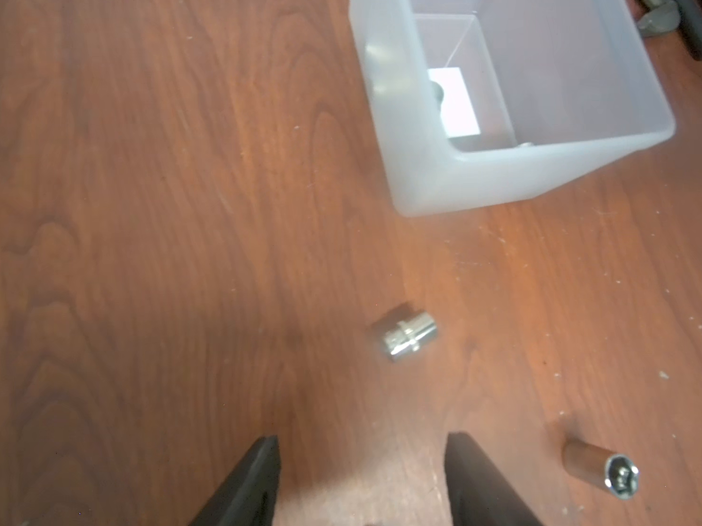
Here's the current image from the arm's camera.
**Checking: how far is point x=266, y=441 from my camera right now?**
About 8.9 cm

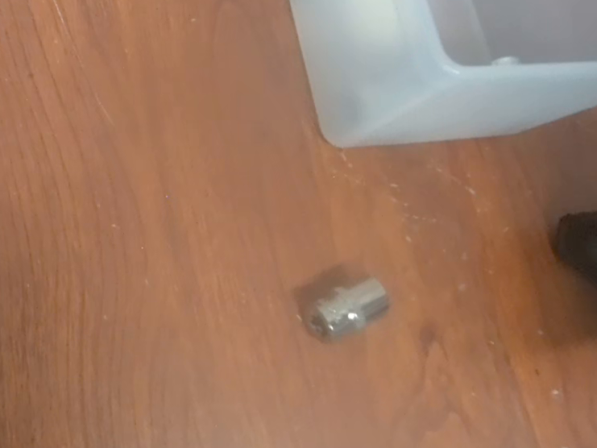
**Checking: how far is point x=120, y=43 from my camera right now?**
About 19.8 cm

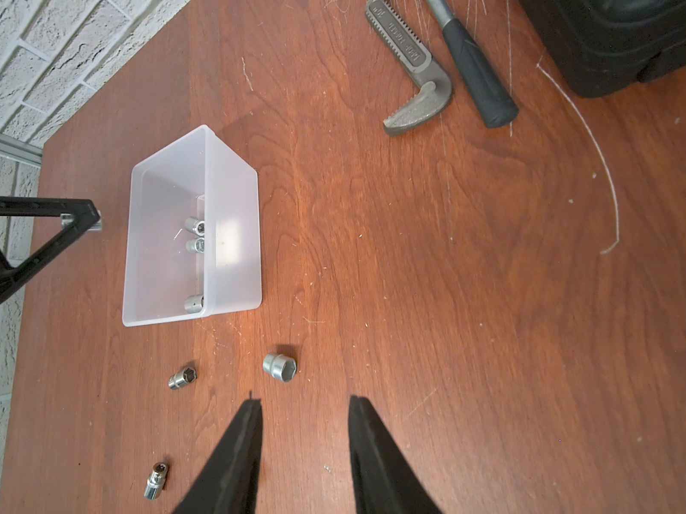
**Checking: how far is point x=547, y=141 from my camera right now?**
About 19.0 cm

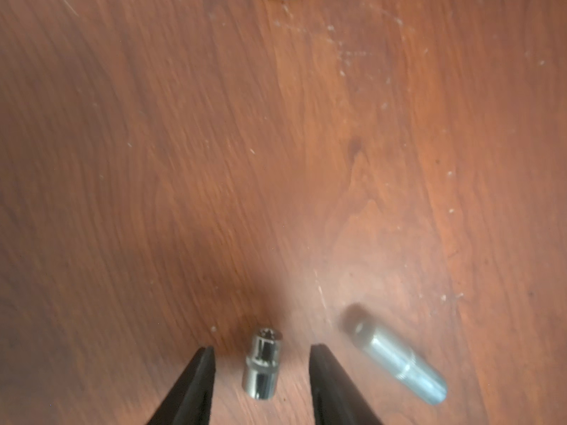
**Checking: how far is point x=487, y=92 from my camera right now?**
About 13.8 cm

